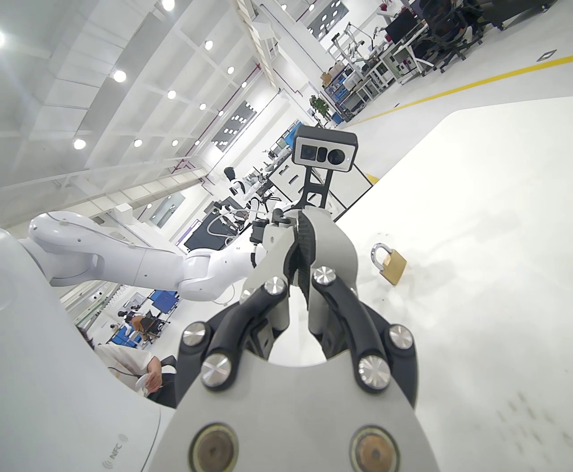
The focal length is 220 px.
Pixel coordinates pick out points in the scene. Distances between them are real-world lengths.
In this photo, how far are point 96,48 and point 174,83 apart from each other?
1631 millimetres

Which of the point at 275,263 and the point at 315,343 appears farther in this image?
the point at 315,343

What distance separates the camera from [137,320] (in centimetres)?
419.7

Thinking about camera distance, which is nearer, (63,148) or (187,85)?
(63,148)

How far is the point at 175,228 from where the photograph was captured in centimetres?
556.1

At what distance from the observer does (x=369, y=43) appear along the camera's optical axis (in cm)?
445.6

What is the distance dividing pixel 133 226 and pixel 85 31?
332.1 cm

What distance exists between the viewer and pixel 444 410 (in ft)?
0.553

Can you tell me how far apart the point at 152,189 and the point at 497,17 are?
6878mm

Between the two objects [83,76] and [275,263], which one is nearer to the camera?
[275,263]

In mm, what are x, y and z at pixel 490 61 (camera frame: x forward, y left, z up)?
(2015, -2117, 1708)

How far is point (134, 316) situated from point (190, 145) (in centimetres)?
437.6

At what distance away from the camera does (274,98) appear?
18.317 feet

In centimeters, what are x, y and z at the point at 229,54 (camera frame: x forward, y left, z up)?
(440.1, 123.2, 362.6)

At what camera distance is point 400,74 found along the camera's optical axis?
3920mm

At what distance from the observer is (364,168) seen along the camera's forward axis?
2.724 meters

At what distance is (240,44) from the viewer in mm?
4406

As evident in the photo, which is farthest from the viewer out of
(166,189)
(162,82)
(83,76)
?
(166,189)

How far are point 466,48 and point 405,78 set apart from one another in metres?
1.187

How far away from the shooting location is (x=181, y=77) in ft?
12.578

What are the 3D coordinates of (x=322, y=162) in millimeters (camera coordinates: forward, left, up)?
(228, -38, 67)

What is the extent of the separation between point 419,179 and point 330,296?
0.473 metres

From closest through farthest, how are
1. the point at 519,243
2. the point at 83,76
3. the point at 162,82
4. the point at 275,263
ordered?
the point at 275,263
the point at 519,243
the point at 83,76
the point at 162,82
